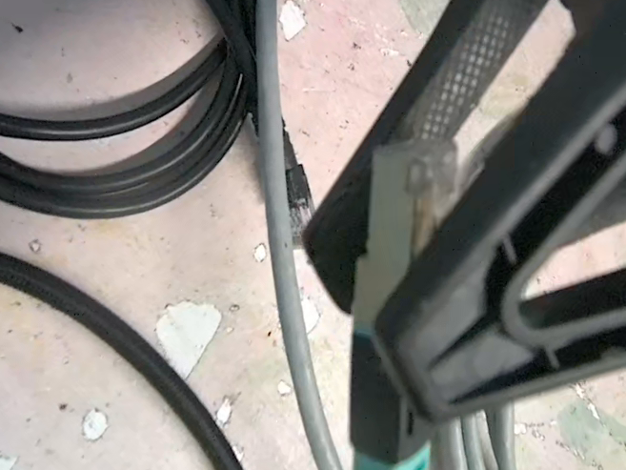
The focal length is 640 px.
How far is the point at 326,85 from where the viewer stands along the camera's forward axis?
0.221m

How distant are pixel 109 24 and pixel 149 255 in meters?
0.064

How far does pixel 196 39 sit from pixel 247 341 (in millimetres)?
90

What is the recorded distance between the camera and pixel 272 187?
0.188 meters

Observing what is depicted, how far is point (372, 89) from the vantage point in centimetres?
22.9

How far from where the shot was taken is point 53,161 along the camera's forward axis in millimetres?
185

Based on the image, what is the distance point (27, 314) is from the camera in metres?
0.184

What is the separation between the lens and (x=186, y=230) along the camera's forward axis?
20.2cm

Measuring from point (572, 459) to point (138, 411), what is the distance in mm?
183

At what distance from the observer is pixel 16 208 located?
0.597 ft

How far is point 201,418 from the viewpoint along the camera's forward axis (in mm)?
200

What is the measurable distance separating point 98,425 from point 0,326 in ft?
0.120

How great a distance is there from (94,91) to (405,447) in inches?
5.56

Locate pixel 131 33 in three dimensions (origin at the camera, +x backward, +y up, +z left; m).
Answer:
(-0.193, 0.056, 0.053)

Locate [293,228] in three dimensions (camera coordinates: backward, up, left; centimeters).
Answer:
(-20.4, 0.3, 0.5)

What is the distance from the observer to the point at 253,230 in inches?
8.30

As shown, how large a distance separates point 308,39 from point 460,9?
0.130 metres

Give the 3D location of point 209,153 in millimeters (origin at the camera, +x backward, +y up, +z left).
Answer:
(-198, 23, 31)
